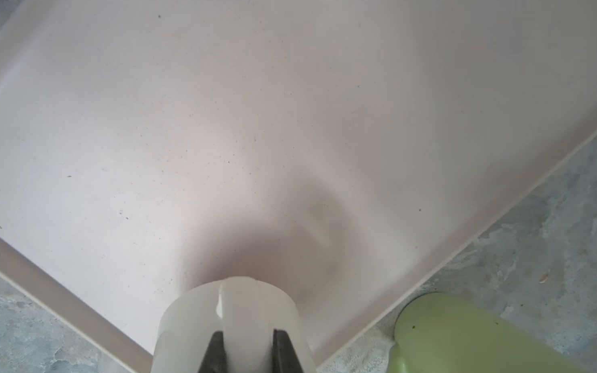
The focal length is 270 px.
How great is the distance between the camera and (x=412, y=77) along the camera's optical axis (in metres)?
0.183

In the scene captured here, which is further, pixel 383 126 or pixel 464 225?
pixel 464 225

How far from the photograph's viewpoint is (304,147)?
17.4cm

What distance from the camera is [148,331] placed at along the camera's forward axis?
173mm

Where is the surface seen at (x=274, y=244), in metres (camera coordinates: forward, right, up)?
(0.183, -0.018, -0.038)

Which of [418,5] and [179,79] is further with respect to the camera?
[418,5]

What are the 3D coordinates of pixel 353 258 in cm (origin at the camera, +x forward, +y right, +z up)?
(20.3, 3.7, -4.9)

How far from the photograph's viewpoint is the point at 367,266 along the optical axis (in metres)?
0.207

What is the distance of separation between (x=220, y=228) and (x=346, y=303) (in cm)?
11.0

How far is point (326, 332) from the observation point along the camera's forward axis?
21.2 centimetres

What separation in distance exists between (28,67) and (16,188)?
0.065 metres

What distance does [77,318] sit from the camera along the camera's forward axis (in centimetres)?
15.0

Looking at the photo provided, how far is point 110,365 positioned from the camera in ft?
0.572

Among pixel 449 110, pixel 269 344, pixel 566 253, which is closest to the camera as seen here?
pixel 269 344

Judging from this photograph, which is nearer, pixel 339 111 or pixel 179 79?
pixel 179 79

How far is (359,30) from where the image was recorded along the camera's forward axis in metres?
0.167

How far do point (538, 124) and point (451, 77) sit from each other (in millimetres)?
72

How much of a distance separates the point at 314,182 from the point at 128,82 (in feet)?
0.406

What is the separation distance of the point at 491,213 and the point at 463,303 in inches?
2.45

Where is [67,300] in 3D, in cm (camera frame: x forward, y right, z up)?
(15.0, -15.0, -6.9)

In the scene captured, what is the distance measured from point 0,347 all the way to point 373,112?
0.959 feet

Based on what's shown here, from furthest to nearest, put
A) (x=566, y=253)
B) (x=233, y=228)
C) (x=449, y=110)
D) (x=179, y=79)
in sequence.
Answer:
(x=566, y=253)
(x=449, y=110)
(x=233, y=228)
(x=179, y=79)

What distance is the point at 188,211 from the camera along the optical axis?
0.531 feet
